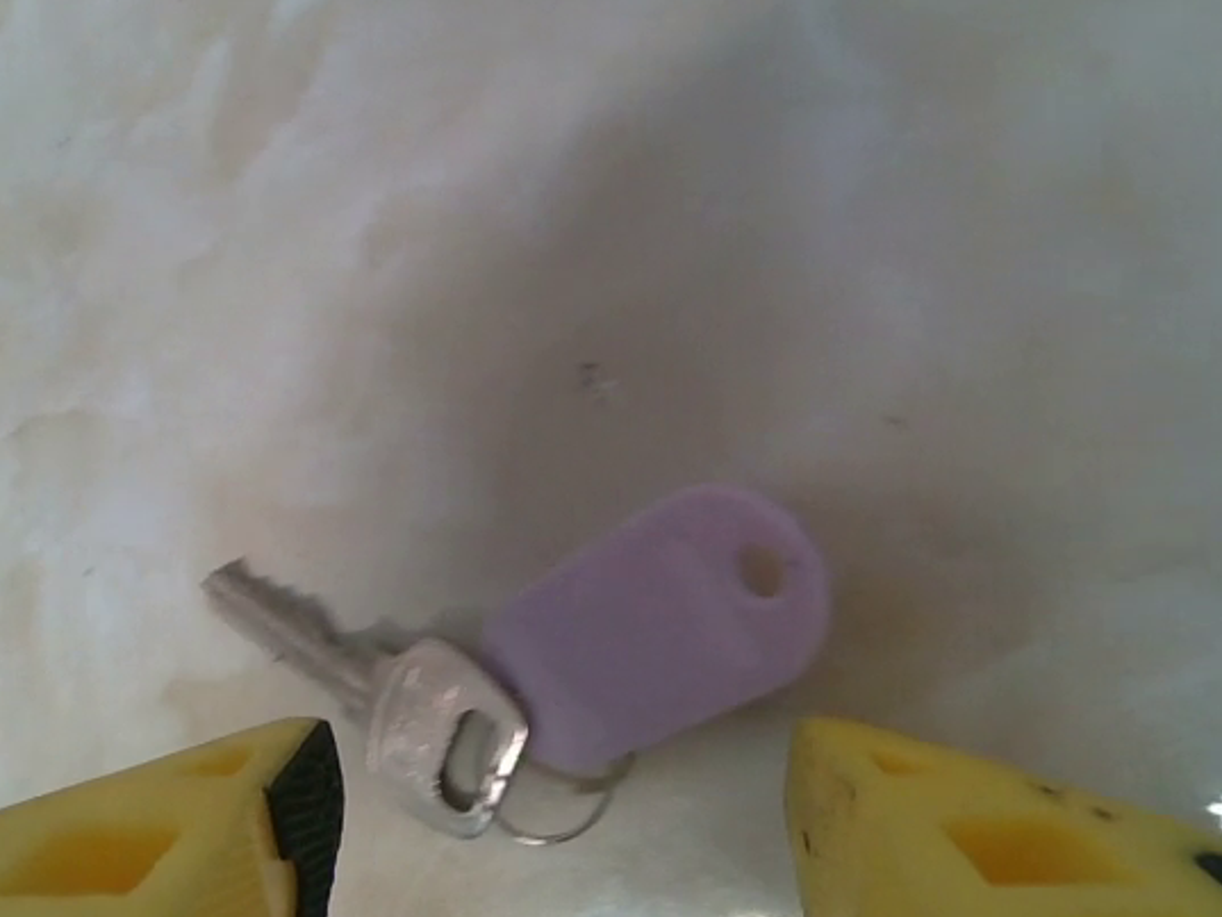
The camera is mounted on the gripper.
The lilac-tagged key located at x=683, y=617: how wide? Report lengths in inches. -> 0.9 in
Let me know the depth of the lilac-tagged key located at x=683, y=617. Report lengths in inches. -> 3.9 in
